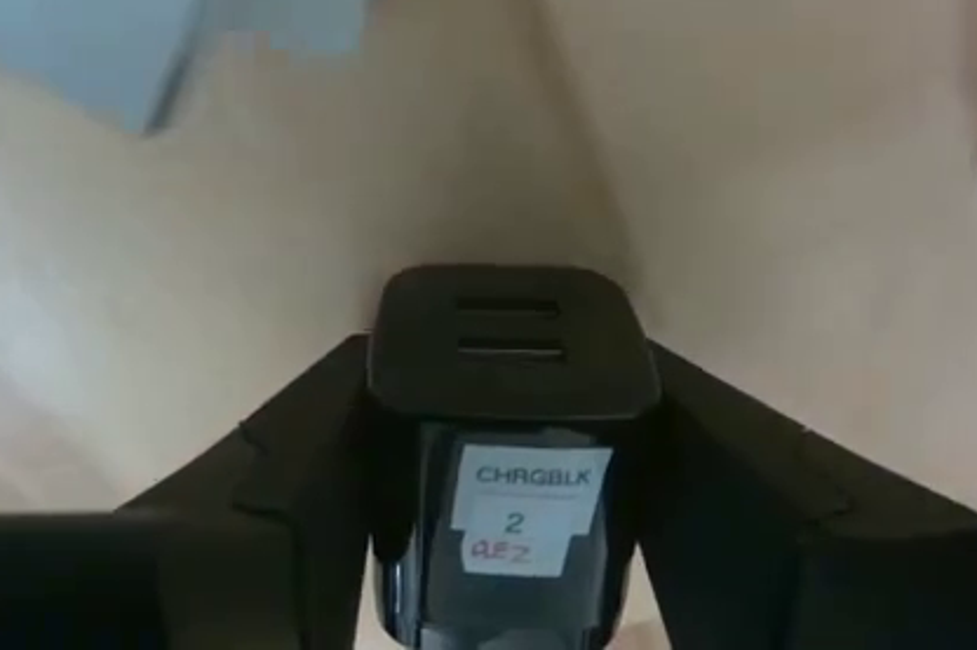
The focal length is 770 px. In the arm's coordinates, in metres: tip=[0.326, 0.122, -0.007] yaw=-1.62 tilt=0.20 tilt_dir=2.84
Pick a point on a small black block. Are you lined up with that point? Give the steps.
Small black block: at (515, 369)
Going straight down, the gripper lands at: (495, 360)
Gap right in the picture ≈ 0.000 m
Gap up in the picture ≈ 0.017 m
Picture right, in the arm's axes = (cos(yaw), sin(yaw)) = (cos(-1.62), sin(-1.62)) = (-0.049, -0.999)
Picture up, in the arm's axes = (-sin(yaw), cos(yaw)) = (0.999, -0.049)
Move = gap right × picture right + gap up × picture up = 0.000 × (-0.049, -0.999) + 0.017 × (0.999, -0.049) = (0.017, -0.001) m
Goal = tip + move = (0.326, 0.122) + (0.017, -0.001) = (0.343, 0.121) m
Length of the move = √(0.017² + (-0.001)²) = 0.017 m
Lined up (within 0.02 m)? 0.017 < 0.02, so yes
